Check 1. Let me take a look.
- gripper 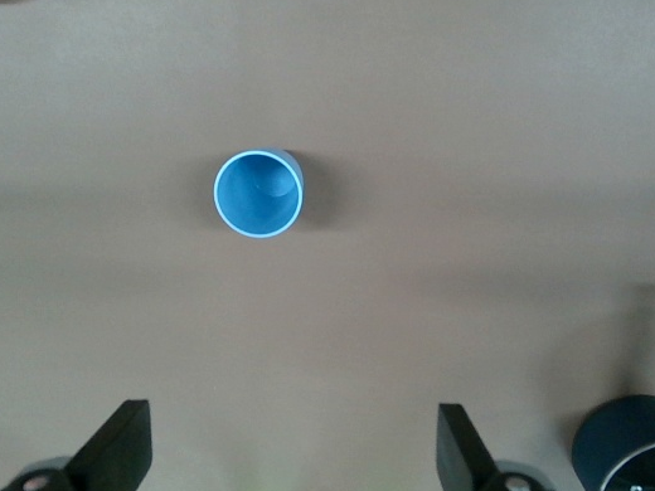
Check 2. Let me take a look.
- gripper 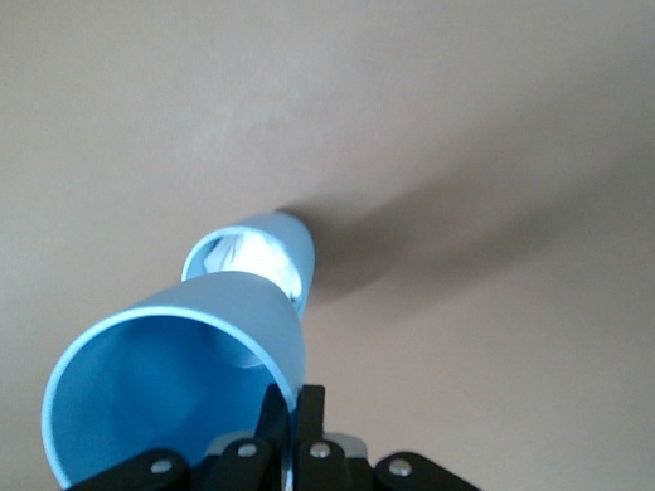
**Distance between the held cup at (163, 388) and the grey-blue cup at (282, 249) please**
Approximately 0.128 m.

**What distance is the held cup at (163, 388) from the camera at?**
Approximately 0.196 m.

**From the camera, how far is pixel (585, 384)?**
Approximately 0.398 m.

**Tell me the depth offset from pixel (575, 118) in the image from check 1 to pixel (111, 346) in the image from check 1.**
Approximately 0.111 m.

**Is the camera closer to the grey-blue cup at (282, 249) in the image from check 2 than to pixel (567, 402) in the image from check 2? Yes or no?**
Yes.

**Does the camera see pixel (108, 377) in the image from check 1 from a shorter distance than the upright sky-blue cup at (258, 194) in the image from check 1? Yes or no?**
No.

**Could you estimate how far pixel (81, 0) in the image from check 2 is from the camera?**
Approximately 0.360 m.

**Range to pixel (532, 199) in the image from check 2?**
Approximately 0.363 m.

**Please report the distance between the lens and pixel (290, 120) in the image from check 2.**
Approximately 0.367 m.

